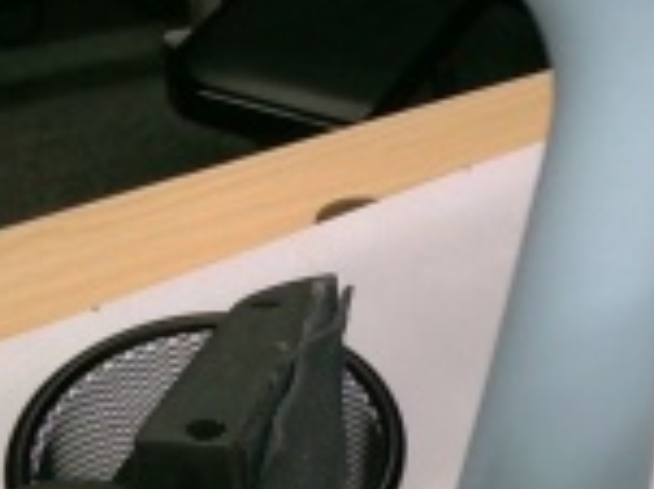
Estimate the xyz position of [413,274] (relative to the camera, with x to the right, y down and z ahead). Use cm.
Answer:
(4.0, 1.4, 43.0)

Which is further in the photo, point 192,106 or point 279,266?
point 192,106

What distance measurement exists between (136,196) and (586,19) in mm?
414

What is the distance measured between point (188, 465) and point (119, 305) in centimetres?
34.6

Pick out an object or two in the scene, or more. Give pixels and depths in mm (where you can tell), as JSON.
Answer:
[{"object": "black mesh cup", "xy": [80, 417]}, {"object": "handle", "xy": [582, 460], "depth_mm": 114}]

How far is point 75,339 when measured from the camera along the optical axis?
0.394 m

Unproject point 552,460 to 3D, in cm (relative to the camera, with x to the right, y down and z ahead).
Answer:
(2.8, 2.7, 11.5)

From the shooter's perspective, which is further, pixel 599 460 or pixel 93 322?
pixel 93 322

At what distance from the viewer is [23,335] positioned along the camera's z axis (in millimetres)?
396

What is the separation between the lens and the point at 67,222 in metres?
0.492

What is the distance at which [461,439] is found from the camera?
0.351m

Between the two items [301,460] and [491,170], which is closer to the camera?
[301,460]

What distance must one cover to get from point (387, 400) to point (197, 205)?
28.9 cm

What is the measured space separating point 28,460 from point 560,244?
150 millimetres

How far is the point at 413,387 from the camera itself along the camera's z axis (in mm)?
374

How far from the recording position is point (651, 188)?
0.113 metres

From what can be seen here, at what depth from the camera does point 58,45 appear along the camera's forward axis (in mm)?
1982

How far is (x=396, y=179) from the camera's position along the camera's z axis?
53.2 centimetres
